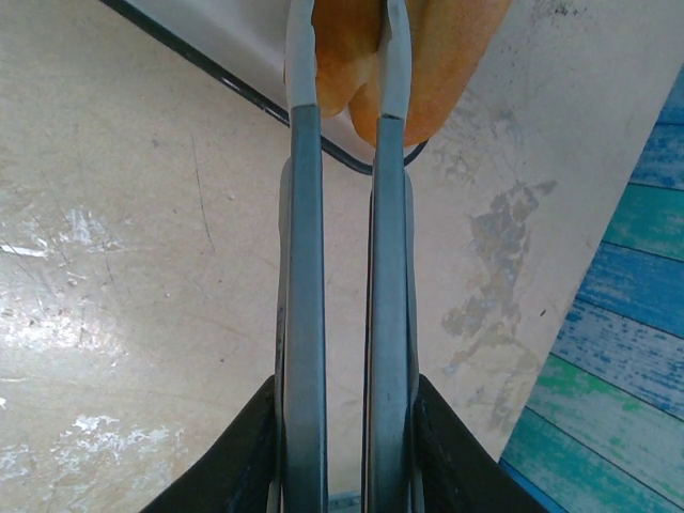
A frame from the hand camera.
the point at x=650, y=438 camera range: 45 cm
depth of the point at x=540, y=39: 31 cm
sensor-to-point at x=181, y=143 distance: 20 cm
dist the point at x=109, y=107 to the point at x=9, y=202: 6 cm
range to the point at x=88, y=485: 22 cm
